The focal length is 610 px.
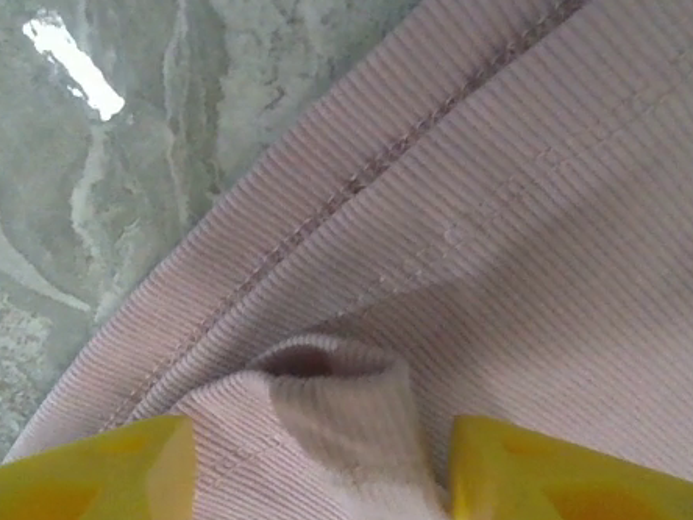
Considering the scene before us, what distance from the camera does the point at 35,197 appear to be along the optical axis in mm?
97

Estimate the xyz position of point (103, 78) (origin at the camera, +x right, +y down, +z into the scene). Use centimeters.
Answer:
(-3.6, -2.6, 8.6)

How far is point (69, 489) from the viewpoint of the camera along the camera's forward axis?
71mm

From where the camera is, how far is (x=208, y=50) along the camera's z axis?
8.4cm

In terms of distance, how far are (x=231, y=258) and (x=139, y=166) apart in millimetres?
21

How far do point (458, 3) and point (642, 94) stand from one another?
2.8cm

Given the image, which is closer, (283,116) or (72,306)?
(283,116)

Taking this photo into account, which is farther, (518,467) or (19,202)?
(19,202)

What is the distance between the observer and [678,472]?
12.0 centimetres

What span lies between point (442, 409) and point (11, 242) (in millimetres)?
81

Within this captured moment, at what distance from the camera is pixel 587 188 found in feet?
0.295

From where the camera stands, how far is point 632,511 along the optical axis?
0.236 ft

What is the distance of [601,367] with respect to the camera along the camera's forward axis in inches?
4.22

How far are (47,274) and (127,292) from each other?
0.014 meters

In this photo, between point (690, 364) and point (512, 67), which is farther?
point (690, 364)

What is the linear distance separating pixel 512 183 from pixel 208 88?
0.046m

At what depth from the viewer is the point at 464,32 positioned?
8.1cm

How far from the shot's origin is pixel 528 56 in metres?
0.082

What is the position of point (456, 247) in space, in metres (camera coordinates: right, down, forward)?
(0.017, -0.002, 0.095)

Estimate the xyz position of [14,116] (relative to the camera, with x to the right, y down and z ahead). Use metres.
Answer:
(-0.051, -0.022, 0.089)

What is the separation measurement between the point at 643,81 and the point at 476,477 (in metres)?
0.057
